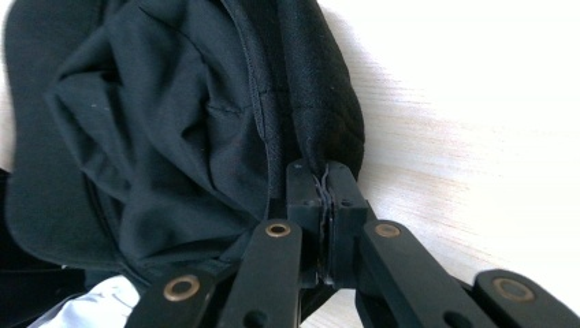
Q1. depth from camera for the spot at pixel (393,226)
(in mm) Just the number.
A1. 74

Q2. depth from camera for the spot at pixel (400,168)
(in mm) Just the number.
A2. 149

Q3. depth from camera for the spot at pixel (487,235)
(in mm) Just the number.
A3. 133

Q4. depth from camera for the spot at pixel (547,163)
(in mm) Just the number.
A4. 120

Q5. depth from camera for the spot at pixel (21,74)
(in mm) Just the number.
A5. 233

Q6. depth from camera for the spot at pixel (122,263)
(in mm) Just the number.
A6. 187

